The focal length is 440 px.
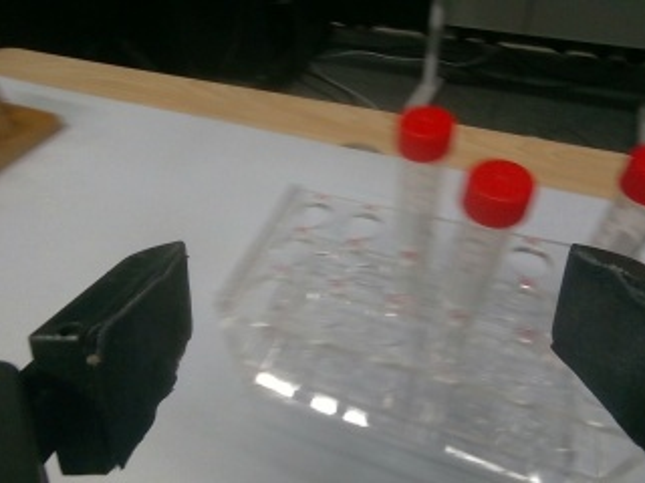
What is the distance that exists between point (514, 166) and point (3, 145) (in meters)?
0.401

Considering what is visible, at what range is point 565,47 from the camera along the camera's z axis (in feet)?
5.826

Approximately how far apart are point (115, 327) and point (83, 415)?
0.013m

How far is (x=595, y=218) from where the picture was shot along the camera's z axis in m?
0.292

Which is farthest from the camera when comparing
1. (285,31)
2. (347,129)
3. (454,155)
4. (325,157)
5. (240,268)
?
(285,31)

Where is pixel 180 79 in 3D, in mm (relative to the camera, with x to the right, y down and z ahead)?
(-166, -190, 512)

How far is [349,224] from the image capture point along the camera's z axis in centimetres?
20.4

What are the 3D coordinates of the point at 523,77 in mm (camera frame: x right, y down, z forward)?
(792, -649, 1710)

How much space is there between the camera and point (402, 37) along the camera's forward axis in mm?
2016

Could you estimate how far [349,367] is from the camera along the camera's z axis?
200mm

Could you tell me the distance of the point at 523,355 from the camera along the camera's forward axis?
0.151 meters

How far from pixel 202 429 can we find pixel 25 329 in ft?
0.426

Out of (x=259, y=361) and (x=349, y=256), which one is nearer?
(x=349, y=256)

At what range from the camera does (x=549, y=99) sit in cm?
157.8

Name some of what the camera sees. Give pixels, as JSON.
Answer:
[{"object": "clear rack", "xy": [383, 343]}]

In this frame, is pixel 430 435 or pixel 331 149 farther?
pixel 331 149

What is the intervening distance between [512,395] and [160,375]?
116 millimetres

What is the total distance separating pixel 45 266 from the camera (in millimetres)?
289
